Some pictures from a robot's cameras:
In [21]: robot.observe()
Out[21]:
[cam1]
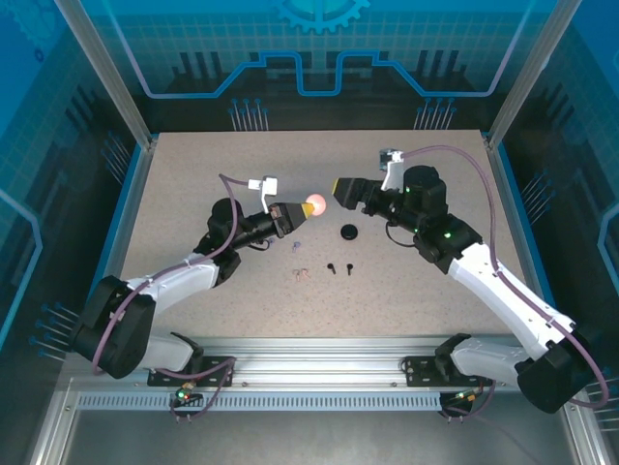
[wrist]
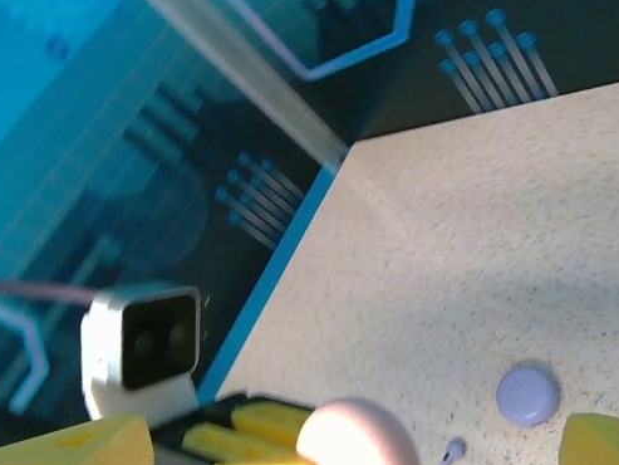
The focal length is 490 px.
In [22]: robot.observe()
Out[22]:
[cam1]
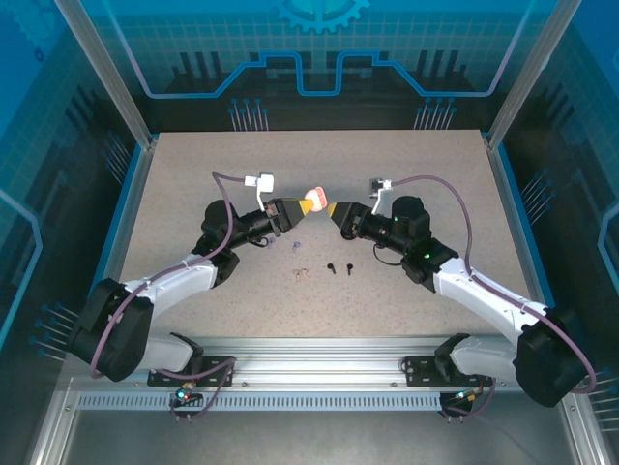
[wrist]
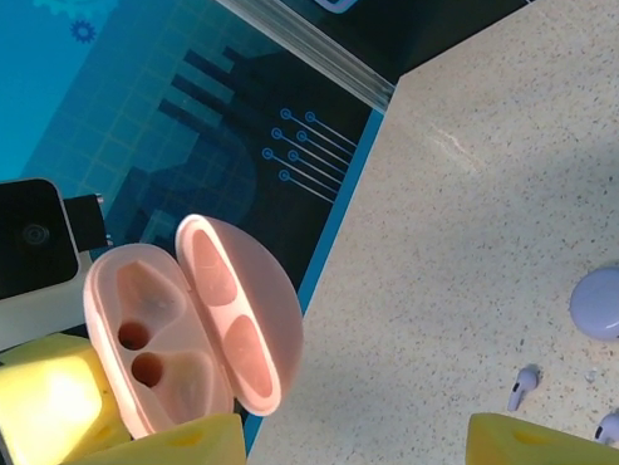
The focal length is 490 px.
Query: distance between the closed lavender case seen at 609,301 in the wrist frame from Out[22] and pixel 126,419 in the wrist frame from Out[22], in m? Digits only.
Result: 0.294
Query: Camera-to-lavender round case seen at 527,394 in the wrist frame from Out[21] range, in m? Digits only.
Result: 0.373
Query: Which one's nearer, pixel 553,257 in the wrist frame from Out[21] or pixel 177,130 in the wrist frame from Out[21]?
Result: pixel 553,257 in the wrist frame from Out[21]
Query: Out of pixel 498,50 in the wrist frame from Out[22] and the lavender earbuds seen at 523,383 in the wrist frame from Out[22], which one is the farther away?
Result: pixel 498,50 in the wrist frame from Out[22]
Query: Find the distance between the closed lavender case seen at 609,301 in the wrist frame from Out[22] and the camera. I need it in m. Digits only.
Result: 0.294
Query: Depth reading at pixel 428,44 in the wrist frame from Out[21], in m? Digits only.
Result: 0.626
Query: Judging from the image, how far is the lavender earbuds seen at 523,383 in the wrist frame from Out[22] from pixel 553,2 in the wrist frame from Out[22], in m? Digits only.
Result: 0.431
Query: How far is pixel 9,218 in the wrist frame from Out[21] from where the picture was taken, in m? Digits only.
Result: 0.656
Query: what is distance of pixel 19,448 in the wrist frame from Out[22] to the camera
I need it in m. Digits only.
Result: 0.122
